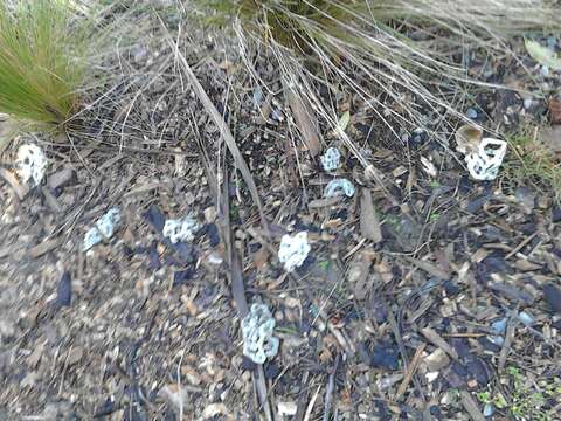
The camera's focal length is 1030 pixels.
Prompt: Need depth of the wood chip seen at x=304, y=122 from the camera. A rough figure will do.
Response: The camera sees the wood chip seen at x=304, y=122 at a depth of 1.6 m.

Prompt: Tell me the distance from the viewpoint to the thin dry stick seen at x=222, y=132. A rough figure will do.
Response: In this image, the depth of the thin dry stick seen at x=222, y=132 is roughly 1.6 m.

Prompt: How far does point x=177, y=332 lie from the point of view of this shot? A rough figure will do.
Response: The distance between the lens and point x=177, y=332 is 1.6 m.

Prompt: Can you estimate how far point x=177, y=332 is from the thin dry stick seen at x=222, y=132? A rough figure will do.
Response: Point x=177, y=332 lies at a distance from the thin dry stick seen at x=222, y=132 of about 0.3 m.

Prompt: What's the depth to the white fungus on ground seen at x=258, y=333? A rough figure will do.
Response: The depth at the white fungus on ground seen at x=258, y=333 is 1.5 m.

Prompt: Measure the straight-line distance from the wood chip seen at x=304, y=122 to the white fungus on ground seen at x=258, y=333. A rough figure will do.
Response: The direct distance between the wood chip seen at x=304, y=122 and the white fungus on ground seen at x=258, y=333 works out to 0.3 m.

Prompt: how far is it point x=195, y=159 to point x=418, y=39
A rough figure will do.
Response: Measured point to point, point x=195, y=159 and point x=418, y=39 are 0.4 m apart.

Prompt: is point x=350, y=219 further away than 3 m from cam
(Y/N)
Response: N

